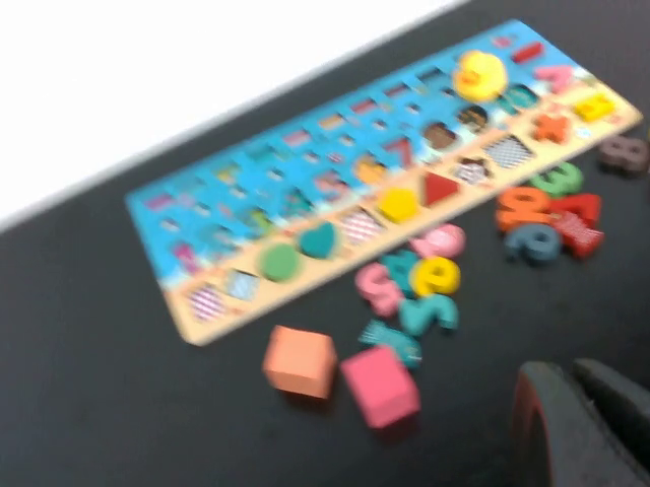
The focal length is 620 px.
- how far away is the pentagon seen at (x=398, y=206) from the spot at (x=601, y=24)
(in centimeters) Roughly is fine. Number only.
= 33
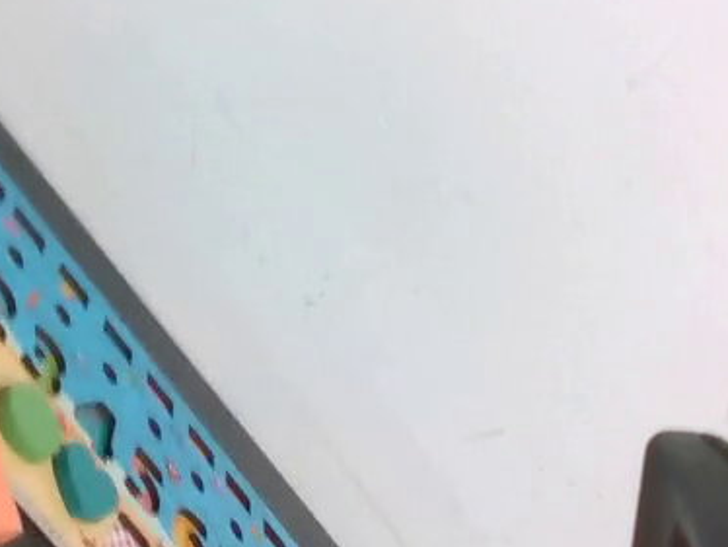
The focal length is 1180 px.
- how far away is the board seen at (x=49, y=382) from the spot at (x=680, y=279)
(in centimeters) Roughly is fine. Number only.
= 37
